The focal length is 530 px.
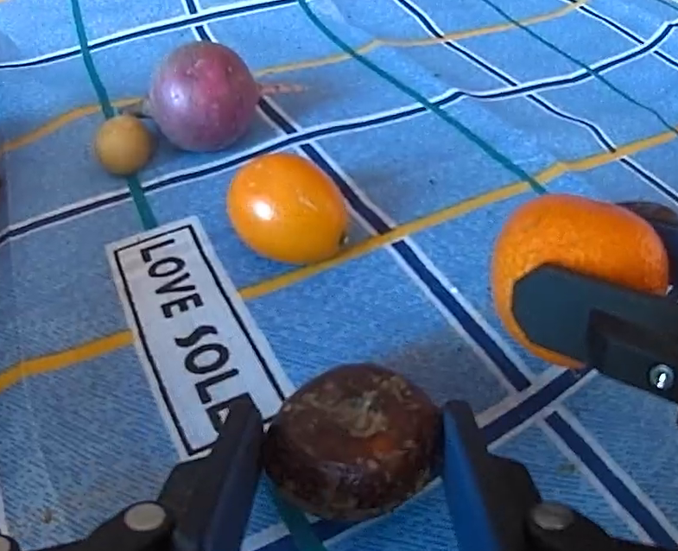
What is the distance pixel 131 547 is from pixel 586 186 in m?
0.226

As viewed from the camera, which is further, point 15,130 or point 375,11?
point 375,11

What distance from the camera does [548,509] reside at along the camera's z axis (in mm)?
76

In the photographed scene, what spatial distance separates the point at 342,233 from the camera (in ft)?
0.567

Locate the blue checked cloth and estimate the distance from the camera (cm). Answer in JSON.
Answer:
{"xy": [535, 107], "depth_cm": 28.3}

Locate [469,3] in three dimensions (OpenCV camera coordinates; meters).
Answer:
(0.104, -0.220, 0.377)

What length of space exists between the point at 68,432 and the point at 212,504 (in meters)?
0.073

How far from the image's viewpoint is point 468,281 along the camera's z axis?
177 millimetres

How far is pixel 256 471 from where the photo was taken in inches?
4.18

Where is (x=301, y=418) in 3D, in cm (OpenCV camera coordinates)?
(-0.8, 3.1, 11.1)

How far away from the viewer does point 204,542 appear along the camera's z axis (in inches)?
2.86

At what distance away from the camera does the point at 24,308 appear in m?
0.160

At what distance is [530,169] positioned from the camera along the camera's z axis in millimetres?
228

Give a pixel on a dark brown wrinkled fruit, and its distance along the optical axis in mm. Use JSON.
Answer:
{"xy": [353, 452], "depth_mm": 103}

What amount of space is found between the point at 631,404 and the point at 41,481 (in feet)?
0.565

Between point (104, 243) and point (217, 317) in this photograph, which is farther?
point (104, 243)

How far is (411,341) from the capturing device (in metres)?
0.158

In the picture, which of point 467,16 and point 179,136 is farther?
point 467,16

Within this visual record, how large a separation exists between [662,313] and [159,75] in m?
0.205
